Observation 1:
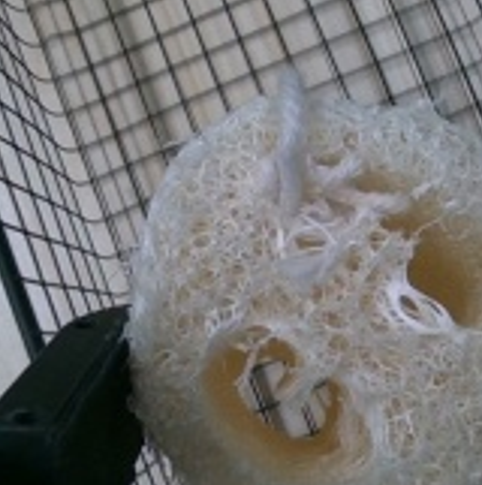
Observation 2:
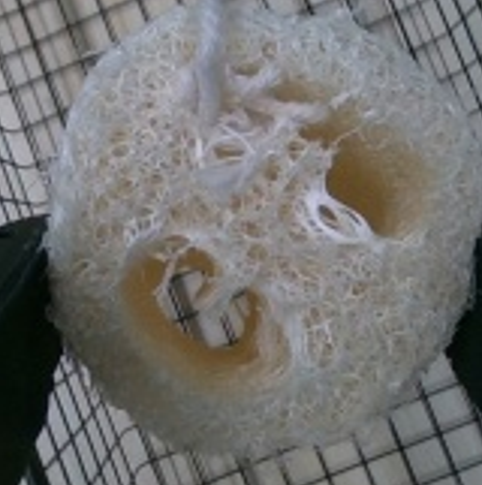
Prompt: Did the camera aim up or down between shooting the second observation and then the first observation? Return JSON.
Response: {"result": "up"}

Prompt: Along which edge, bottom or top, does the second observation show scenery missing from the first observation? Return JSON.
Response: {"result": "bottom"}

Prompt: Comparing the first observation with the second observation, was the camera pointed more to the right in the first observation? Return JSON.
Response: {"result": "no"}

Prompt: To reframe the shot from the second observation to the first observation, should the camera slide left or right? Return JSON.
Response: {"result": "left"}

